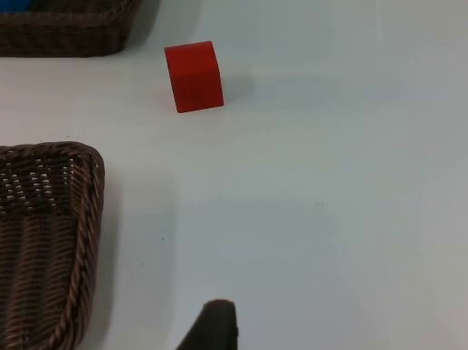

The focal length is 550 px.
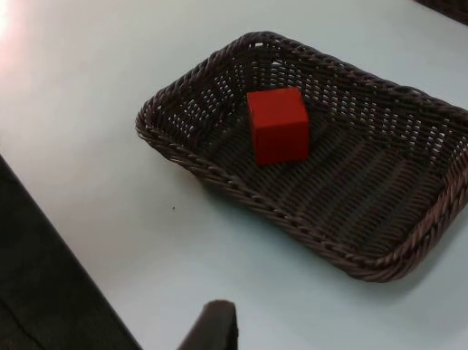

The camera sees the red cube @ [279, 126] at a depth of 49 cm.
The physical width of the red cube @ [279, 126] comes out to 5 cm.
